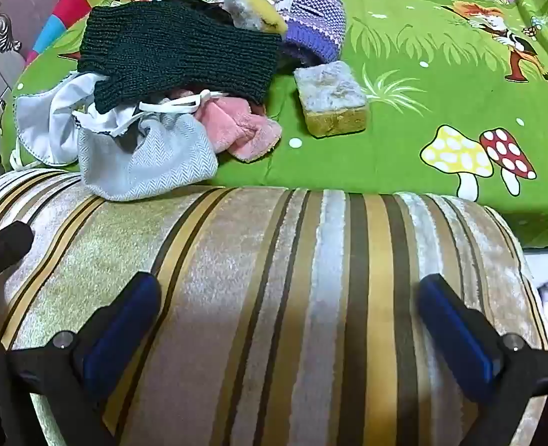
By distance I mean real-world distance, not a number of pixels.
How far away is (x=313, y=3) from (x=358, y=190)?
0.20 meters

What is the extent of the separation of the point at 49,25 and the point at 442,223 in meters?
0.54

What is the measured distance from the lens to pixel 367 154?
219 millimetres

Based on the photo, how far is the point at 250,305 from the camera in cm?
11.0

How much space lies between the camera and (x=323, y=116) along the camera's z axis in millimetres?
213

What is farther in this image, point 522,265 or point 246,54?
point 246,54

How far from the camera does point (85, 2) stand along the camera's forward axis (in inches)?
13.16

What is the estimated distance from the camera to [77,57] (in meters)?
0.33

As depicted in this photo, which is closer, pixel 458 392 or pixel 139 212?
pixel 458 392

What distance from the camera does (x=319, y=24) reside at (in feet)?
0.80

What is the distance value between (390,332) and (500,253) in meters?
0.08

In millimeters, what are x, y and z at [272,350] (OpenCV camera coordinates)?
(-1, 43, 98)

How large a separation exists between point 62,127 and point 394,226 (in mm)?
273

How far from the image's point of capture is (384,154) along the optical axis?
0.716 feet

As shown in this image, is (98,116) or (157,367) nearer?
(157,367)

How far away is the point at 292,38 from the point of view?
0.23 meters

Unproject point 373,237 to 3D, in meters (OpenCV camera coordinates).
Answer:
(0.043, 0.007, 0.129)

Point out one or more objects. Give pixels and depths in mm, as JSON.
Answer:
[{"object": "pink cloth", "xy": [243, 127], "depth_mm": 209}, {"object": "grey pouch", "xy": [149, 162], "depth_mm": 171}, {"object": "purple knit hat", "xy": [318, 19], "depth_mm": 248}, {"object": "dark green knit", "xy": [179, 52], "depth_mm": 186}]
